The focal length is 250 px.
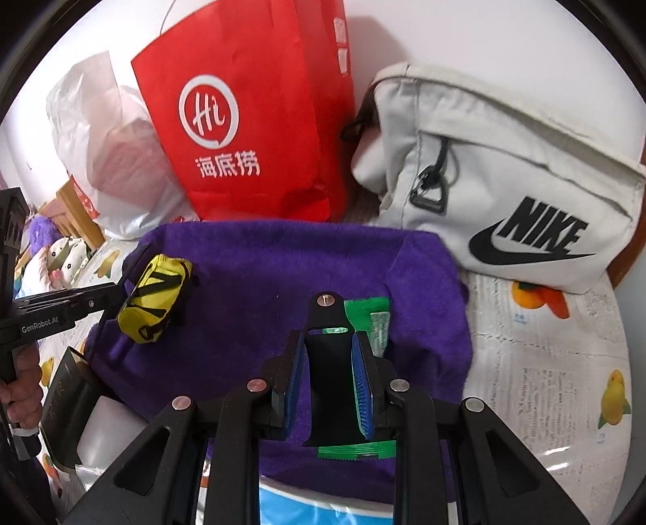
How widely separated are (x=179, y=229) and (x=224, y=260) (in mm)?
85

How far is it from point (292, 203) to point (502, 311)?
0.772ft

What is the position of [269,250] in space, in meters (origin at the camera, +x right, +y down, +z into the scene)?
(-0.062, -0.026, 0.255)

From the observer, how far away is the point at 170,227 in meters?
0.28

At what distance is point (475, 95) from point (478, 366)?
0.21 m

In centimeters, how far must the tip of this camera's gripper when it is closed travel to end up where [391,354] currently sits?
5.9

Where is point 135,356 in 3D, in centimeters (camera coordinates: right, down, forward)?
(-20.2, 8.5, 19.2)

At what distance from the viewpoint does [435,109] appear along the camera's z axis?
0.15 meters

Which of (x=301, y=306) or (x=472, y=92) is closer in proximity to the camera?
(x=472, y=92)

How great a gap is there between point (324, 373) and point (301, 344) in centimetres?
1.9

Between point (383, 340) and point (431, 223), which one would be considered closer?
point (383, 340)

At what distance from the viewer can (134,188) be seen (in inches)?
10.23

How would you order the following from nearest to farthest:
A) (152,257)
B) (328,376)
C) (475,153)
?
(328,376) < (475,153) < (152,257)

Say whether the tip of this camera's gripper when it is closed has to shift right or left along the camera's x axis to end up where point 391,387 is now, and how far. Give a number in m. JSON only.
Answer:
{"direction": "right", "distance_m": 0.019}

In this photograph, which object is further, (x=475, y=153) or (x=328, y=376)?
(x=475, y=153)

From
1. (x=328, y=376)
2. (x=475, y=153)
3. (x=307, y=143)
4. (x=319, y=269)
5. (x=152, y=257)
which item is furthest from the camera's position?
(x=152, y=257)

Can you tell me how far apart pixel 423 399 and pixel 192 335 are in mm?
211

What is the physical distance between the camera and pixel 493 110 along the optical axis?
126 millimetres

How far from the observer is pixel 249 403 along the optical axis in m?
0.07

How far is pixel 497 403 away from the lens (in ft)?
0.46

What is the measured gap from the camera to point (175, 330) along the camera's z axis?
0.21m

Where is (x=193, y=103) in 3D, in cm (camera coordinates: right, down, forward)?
(-13.8, -17.4, 18.1)

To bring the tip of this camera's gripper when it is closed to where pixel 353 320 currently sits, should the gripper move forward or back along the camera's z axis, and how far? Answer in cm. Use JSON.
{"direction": "forward", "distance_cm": 6.1}

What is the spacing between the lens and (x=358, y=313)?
0.636ft

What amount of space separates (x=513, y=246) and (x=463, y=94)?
0.427 feet

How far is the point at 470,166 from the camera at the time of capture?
0.16 m

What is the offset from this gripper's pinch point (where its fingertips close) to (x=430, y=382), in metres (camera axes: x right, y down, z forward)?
(0.061, 0.029, 0.004)
